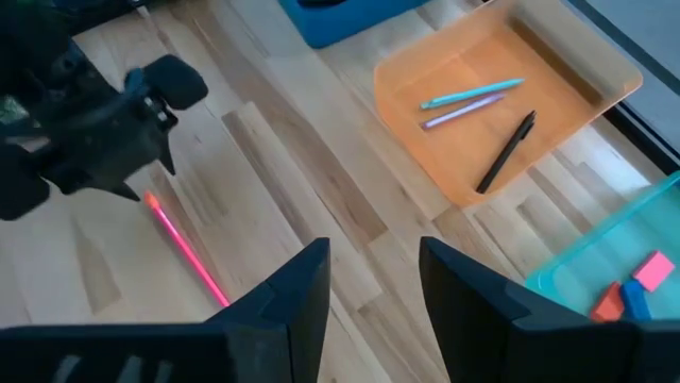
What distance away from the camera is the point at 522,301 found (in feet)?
0.21

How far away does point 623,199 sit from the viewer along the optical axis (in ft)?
1.33

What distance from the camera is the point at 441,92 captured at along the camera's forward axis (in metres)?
0.45

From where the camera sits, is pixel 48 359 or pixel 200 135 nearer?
pixel 48 359

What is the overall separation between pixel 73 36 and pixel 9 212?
33.6 centimetres

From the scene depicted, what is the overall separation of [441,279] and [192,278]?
0.34 m

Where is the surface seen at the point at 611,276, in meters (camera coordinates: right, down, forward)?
(0.289, 0.092, 0.373)

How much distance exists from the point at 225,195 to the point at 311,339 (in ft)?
1.13

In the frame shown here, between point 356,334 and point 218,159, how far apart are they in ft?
0.83

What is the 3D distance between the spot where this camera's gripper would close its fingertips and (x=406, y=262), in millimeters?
275

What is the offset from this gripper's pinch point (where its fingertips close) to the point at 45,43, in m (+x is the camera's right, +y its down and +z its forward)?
(-0.187, -0.105, 0.089)

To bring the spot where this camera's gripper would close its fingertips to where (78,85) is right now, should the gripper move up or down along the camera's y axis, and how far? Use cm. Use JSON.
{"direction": "up", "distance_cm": 9.1}

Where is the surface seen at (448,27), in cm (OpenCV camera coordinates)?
(12.1, -19.6, 40.7)

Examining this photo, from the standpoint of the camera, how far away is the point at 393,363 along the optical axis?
33.8 cm

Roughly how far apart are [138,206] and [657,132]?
62.3 cm

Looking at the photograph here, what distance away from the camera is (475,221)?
0.39 meters

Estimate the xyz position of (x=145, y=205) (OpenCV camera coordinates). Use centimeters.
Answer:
(-22.8, 1.5, 38.5)

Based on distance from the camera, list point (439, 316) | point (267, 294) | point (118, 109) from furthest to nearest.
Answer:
point (118, 109) > point (439, 316) > point (267, 294)

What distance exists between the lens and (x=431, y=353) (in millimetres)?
342

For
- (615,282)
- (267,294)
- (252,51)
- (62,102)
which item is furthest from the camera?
(252,51)

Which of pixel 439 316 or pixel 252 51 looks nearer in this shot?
pixel 439 316

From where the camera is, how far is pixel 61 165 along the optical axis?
25.8 cm

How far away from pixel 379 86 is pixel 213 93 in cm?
21.4

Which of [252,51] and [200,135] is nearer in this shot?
[200,135]

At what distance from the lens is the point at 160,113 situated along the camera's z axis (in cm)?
28.4

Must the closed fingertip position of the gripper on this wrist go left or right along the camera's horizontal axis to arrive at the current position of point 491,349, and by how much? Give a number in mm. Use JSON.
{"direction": "right", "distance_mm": 17}

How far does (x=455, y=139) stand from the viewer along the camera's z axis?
42.6 centimetres
